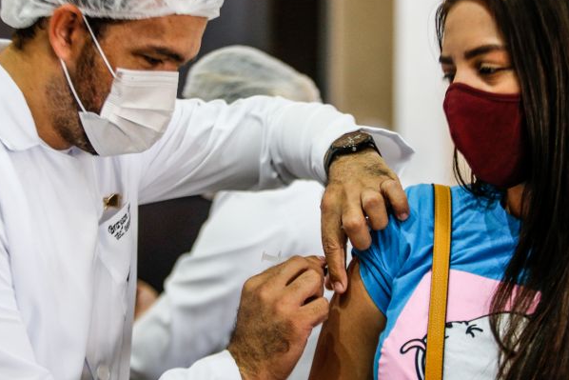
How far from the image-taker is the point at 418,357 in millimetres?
1141

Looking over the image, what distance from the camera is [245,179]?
1.60 m

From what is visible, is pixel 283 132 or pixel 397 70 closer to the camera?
pixel 283 132

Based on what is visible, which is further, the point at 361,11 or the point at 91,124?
the point at 361,11

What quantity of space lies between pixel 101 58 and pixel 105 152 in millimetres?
177

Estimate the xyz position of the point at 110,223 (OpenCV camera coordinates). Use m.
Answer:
(-0.32, 0.06, 1.38)

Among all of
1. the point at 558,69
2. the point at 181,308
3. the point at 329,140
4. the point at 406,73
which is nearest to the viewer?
the point at 558,69

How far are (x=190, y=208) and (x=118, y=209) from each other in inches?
27.1

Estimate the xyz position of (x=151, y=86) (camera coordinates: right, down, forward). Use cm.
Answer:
(-23, -18, 126)

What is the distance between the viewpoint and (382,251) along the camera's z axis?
1249 mm

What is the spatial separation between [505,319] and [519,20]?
46cm

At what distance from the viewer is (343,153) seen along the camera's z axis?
136 cm

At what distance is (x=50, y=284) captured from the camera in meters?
1.23

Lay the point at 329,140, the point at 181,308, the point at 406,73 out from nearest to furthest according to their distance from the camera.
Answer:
the point at 329,140
the point at 181,308
the point at 406,73

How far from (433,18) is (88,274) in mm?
809

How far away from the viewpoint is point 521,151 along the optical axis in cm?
118

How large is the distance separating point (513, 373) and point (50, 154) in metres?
0.84

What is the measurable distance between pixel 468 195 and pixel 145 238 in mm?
995

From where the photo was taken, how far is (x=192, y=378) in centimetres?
119

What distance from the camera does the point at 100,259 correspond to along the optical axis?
1370 mm

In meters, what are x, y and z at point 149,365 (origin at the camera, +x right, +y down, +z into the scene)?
(-0.34, 0.44, 1.85)

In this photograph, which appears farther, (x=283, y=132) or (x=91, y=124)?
(x=283, y=132)

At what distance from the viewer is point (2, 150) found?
1.18 m
